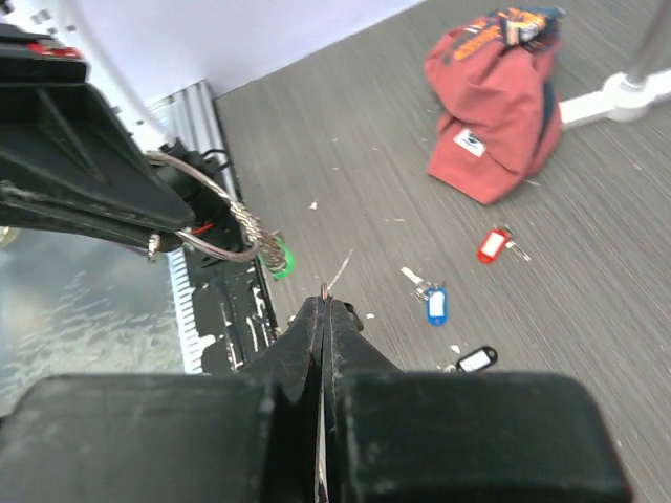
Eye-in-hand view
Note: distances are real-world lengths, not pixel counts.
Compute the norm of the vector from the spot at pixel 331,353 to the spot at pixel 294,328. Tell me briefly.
roughly 2.1 centimeters
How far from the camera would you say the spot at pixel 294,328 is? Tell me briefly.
10.9 centimeters from the camera.
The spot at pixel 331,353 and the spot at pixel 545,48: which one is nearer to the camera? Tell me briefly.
It looks like the spot at pixel 331,353 is nearer.
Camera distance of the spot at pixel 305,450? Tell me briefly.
6.0 centimeters or so.
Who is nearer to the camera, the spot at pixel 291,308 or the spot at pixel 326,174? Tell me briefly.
Closer: the spot at pixel 291,308
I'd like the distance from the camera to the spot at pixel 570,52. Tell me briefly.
Its depth is about 60.1 centimeters.
